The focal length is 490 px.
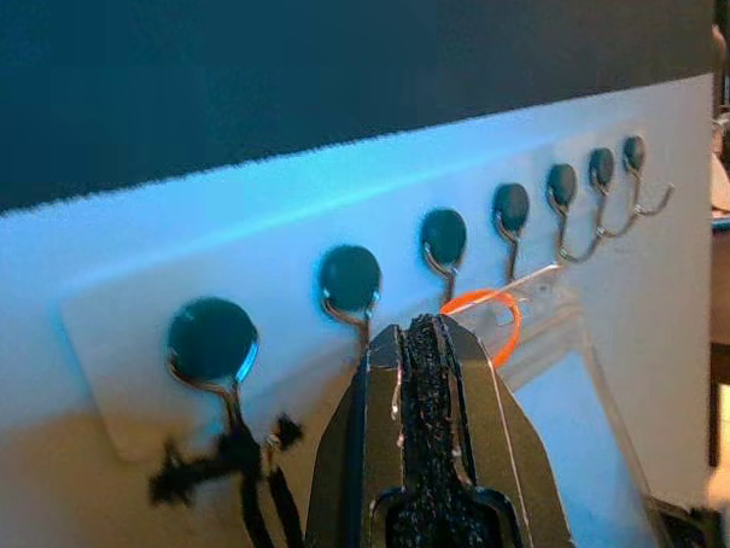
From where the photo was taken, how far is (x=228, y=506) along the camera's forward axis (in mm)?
111

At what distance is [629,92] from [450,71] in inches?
5.37

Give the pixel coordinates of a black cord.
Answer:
(234, 465)

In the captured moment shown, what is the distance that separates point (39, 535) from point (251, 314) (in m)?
0.056

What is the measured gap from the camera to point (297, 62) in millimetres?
121

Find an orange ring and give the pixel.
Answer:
(484, 314)

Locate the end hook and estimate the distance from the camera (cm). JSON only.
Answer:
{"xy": [211, 347], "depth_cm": 10.5}

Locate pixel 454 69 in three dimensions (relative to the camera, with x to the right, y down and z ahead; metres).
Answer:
(0.029, -0.066, 0.158)

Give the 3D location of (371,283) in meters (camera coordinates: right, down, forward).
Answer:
(0.002, 0.002, 0.133)

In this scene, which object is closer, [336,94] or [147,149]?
[147,149]

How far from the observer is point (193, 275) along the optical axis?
0.343 feet

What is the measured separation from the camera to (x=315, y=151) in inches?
4.91

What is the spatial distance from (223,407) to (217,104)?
0.067 m

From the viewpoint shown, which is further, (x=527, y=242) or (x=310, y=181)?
(x=527, y=242)

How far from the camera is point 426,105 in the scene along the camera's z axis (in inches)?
5.93

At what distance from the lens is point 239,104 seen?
0.365ft

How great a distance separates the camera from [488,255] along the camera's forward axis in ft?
0.560

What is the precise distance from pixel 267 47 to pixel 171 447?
92 mm

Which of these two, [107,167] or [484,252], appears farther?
[484,252]

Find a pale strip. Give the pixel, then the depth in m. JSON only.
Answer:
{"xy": [105, 389], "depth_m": 0.094}

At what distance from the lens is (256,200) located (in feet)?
0.375
